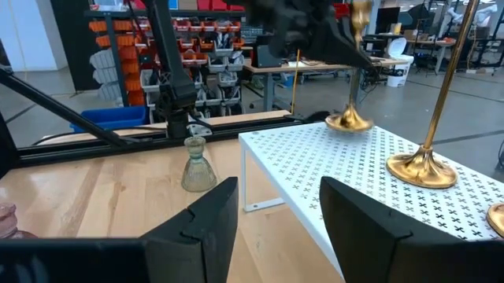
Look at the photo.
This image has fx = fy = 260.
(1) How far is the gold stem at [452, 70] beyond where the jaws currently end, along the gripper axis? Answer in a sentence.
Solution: For the fingertips to be even with the gold stem at [452, 70], the arm must advance 148 millimetres.
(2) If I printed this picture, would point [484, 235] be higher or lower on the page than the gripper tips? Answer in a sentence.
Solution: Point [484, 235] is lower in the picture.
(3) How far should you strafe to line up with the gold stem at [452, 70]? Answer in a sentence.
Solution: In the left-right direction, the gold stem at [452, 70] is displaced from the claw by 175 millimetres to the right.
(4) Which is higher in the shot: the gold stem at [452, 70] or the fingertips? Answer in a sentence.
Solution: The gold stem at [452, 70] is higher in the shot.
